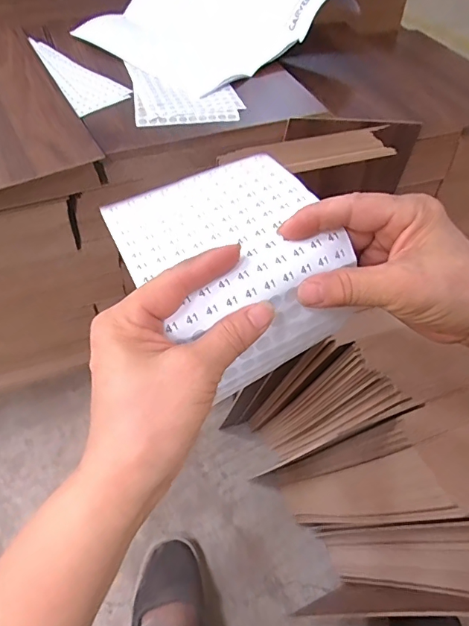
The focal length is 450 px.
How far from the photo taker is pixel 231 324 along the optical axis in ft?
0.774

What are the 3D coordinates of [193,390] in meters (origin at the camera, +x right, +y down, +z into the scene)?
(-0.019, 0.036, 0.209)

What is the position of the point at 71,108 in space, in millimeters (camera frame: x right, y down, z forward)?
(-201, -253, 557)

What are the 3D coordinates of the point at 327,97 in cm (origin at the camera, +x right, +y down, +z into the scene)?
(14.8, -34.3, 71.8)

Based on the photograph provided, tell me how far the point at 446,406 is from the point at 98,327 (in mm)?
275

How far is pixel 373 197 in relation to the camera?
0.828 feet

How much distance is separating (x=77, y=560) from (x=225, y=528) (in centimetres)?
52.8

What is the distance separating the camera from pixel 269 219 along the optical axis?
277 millimetres

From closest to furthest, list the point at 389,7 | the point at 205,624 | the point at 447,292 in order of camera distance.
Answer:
the point at 447,292, the point at 205,624, the point at 389,7

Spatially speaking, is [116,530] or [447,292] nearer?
[116,530]

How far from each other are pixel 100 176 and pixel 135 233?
0.931 ft

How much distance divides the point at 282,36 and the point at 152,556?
0.783 m

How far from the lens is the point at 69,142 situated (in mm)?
501

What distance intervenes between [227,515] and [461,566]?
39.2 cm

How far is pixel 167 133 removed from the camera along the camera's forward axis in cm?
53.3

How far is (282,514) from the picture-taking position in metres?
0.676

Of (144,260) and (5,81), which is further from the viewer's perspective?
(5,81)

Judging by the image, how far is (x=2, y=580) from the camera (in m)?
0.187

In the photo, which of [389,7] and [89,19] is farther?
[389,7]

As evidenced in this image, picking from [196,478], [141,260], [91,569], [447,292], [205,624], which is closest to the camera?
[91,569]

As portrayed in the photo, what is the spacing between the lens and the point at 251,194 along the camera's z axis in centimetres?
29.5

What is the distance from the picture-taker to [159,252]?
10.70 inches

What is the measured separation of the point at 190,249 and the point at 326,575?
0.569 meters
